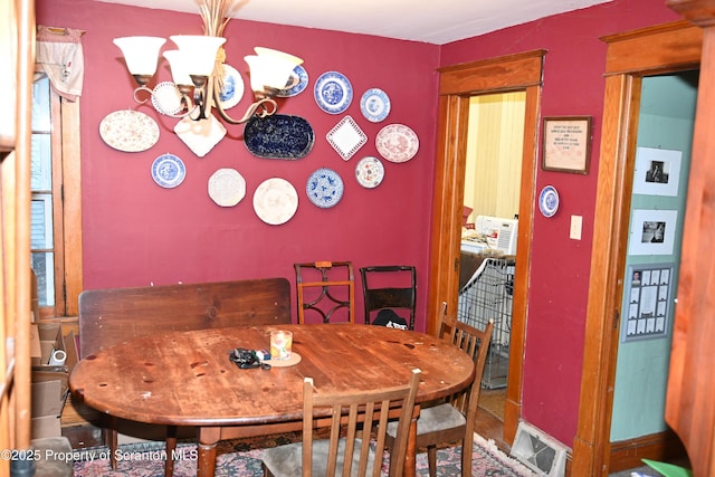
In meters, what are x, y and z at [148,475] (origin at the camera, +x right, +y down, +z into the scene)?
(-1.06, 1.19, 3.26)

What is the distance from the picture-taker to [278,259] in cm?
420

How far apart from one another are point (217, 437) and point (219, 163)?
84.0 inches

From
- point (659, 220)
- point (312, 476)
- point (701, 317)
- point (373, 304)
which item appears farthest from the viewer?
point (373, 304)

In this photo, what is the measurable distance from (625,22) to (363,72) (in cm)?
174

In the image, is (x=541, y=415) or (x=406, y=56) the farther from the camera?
(x=406, y=56)

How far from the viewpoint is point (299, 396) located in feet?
7.55

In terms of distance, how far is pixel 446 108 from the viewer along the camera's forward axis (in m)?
4.43

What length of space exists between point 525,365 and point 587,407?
48 cm

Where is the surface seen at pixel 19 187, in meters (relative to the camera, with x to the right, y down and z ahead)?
(-0.52, -0.08, 1.00)

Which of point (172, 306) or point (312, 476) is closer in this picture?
point (312, 476)

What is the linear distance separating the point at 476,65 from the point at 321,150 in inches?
44.2

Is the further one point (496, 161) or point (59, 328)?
point (496, 161)

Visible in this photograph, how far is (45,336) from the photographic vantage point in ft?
11.7

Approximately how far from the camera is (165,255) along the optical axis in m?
3.92

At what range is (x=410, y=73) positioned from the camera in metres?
4.43

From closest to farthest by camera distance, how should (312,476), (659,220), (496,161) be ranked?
(312,476), (659,220), (496,161)

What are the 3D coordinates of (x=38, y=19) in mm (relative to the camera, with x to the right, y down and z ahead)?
(-1704, -1170, 3459)

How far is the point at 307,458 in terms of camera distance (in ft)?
6.73

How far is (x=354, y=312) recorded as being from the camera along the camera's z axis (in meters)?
4.48

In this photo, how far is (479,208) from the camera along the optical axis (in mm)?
6469

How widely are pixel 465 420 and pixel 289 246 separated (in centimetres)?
179

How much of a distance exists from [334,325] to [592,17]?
79.3 inches
